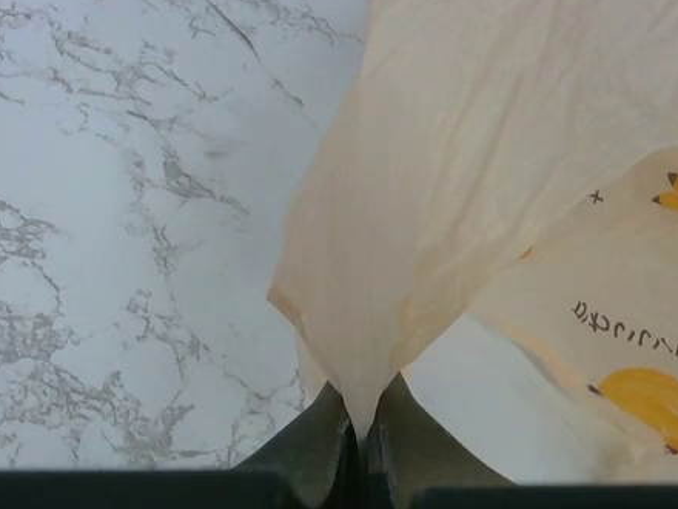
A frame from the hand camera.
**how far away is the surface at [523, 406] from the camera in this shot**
~26.7 centimeters

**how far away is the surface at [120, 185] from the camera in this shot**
~29.4 centimeters

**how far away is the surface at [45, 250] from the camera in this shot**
~27.9 centimeters

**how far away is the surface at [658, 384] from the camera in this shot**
~25.8 centimeters

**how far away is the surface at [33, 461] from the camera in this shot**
~24.5 centimeters

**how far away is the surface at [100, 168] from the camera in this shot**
~29.6 centimeters

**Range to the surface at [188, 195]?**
~29.5 centimeters

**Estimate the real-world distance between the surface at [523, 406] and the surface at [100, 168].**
~22.8 centimeters

